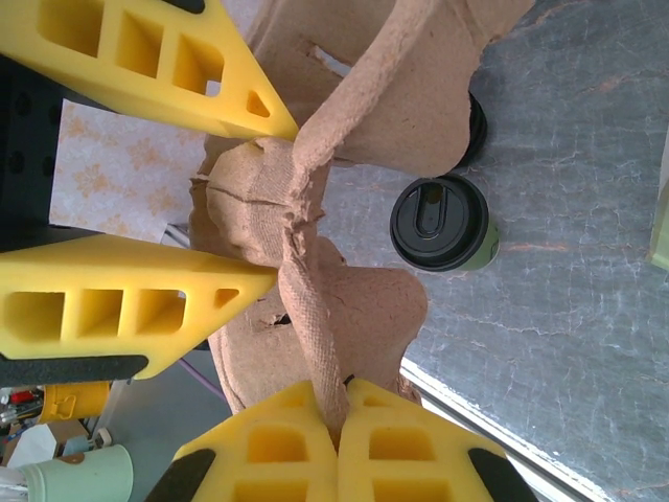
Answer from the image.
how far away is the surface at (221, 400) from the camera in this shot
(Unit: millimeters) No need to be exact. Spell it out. six hundred eighteen millimetres
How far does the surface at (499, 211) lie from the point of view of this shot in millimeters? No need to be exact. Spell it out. four hundred forty millimetres
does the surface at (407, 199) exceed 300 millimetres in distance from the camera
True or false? true
